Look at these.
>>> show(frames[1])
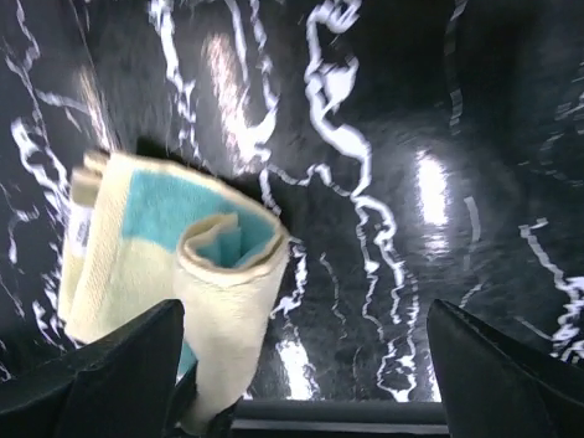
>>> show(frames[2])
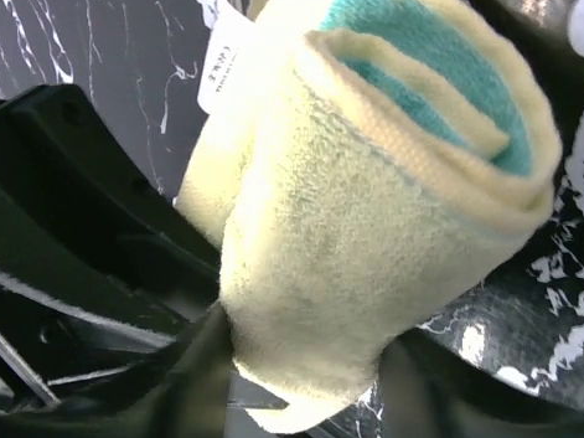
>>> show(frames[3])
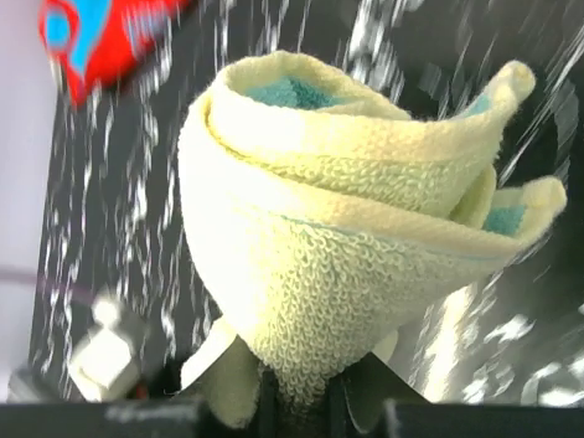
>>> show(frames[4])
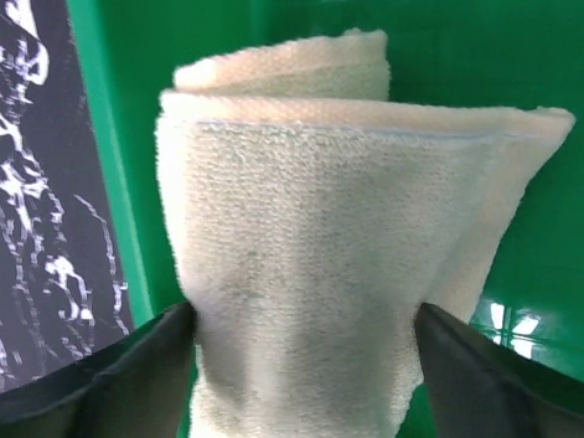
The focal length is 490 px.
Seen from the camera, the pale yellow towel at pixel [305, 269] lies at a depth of 117 mm.
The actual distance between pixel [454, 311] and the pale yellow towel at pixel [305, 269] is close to 55 mm.
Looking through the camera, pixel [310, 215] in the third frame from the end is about 96 mm away.
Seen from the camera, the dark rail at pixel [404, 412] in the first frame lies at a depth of 307 mm.
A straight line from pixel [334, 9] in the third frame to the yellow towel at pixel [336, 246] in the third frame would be 345 mm long.
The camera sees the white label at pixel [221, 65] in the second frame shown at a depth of 182 mm.
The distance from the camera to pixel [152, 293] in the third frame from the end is 174 mm.
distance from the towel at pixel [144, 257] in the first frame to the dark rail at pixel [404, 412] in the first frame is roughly 191 mm
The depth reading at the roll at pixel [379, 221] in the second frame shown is 90 mm.
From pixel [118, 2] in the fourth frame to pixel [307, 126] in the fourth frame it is 58 mm.
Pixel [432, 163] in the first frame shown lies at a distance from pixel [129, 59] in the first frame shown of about 155 mm.
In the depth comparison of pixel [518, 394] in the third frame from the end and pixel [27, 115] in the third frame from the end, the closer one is pixel [518, 394] in the third frame from the end.
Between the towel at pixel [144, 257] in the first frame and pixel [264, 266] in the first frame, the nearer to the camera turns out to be pixel [264, 266] in the first frame.
